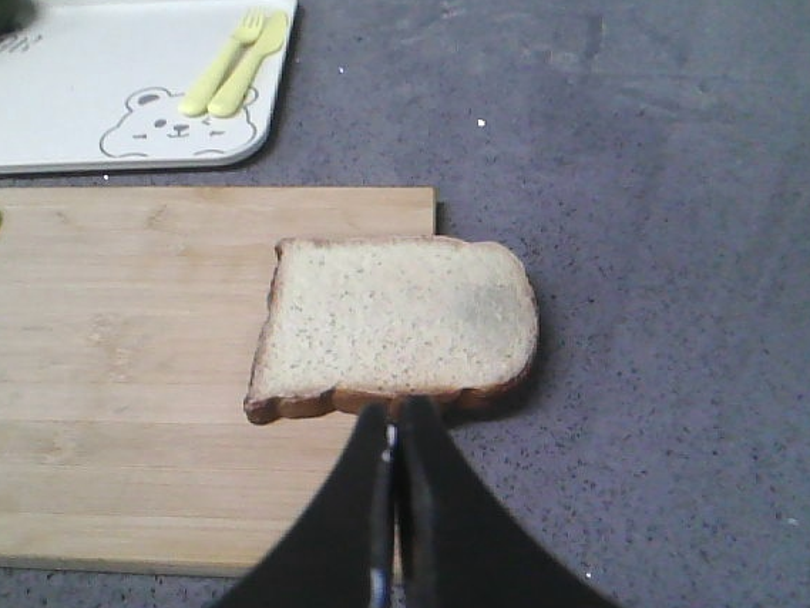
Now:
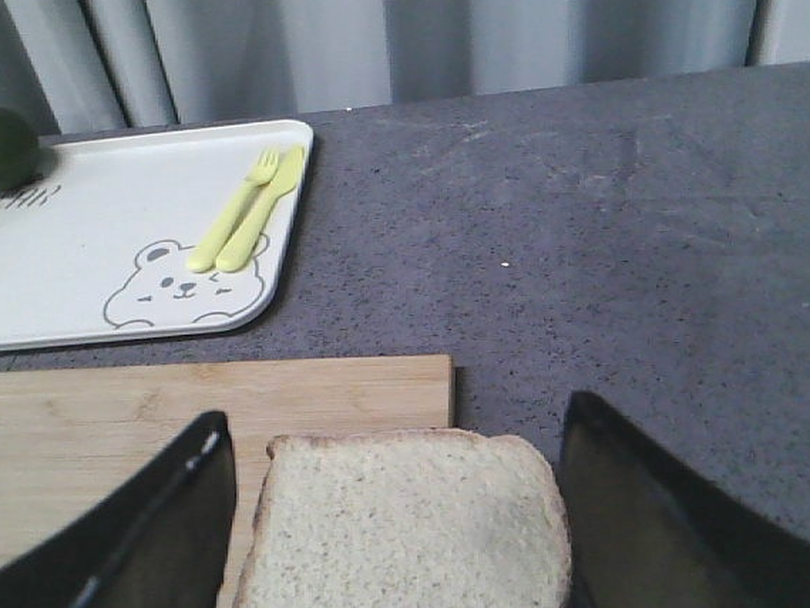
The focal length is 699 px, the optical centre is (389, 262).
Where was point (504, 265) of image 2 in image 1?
[480, 123]
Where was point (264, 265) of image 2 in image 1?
[254, 113]
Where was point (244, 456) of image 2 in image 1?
[252, 258]
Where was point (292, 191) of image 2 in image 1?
[278, 51]
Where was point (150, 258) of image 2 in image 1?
[141, 102]
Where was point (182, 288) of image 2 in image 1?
[176, 129]
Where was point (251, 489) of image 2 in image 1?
[260, 282]
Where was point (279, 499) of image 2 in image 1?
[290, 283]
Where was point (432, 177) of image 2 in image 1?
[412, 47]
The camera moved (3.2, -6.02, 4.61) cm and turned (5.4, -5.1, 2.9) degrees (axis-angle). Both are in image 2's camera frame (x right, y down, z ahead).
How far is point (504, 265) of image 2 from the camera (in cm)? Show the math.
Match in image 1: (480, 123)
Lens distortion: small
Without the rotation = (480, 123) rotated by (-5.4, 5.1, -2.9) degrees = (537, 183)
Disparity in y = 183 − 265 = -82 px
Pixels from centre = 183 − 262 = -79 px
Depth = (focal length × move down − pixels from centre × move ahead) / disparity = (699 × (-6.02) − (-79) × 4.61) / (-82) = (-4207.98 − (-364.19)) / (-82) = -3843.79 / (-82) = 46.9 cm
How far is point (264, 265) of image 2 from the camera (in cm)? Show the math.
Match in image 1: (254, 113)
Lens distortion: small
Without the rotation = (254, 113) rotated by (-5.4, 5.1, -2.9) degrees = (314, 187)
Disparity in y = 187 − 265 = -78 px
Pixels from centre = 187 − 262 = -75 px
Depth = (focal length × move down − pixels from centre × move ahead) / disparity = (699 × (-6.02) − (-75) × 4.61) / (-78) = (-4207.98 − (-345.75)) / (-78) = -3862.23 / (-78) = 49.5 cm
